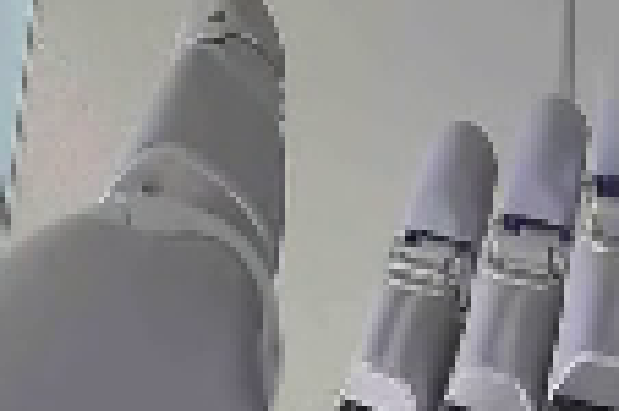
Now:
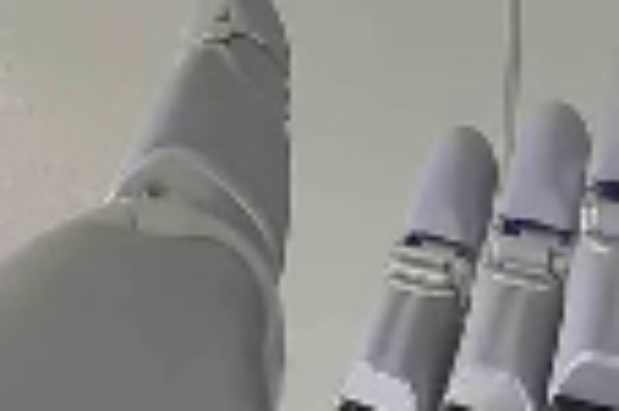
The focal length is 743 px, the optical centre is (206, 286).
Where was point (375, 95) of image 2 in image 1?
[430, 48]
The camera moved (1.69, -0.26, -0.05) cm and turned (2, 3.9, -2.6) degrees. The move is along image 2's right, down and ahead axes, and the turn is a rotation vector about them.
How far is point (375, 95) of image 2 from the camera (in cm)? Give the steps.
Same point in image 1: (430, 48)
Lens distortion: too large to triangulate
Estimated depth: about 98.5 cm
